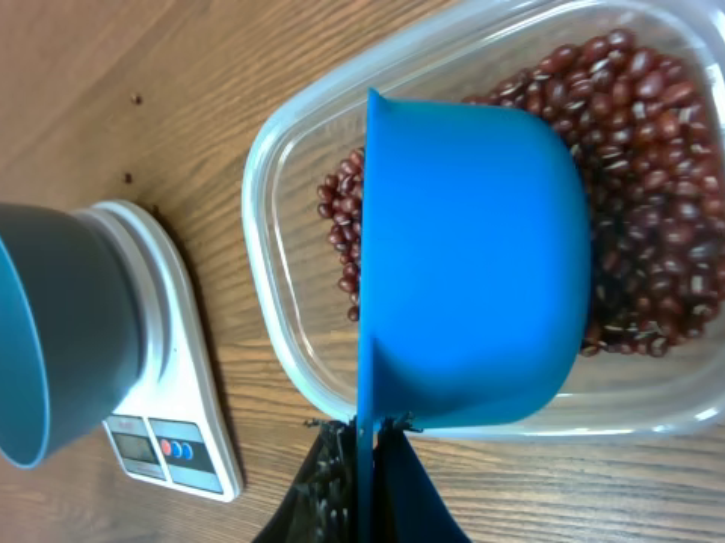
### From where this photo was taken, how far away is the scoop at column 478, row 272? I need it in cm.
Roughly 10.3 centimeters

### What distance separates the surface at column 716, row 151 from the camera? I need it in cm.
Roughly 12.0 centimeters

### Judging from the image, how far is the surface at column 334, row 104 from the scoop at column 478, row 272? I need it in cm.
Roughly 8.4 centimeters

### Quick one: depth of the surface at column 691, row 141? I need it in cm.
Roughly 12.3 centimeters

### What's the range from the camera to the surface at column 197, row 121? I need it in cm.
Roughly 30.7 centimeters

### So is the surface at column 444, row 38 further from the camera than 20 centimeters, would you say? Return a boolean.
False

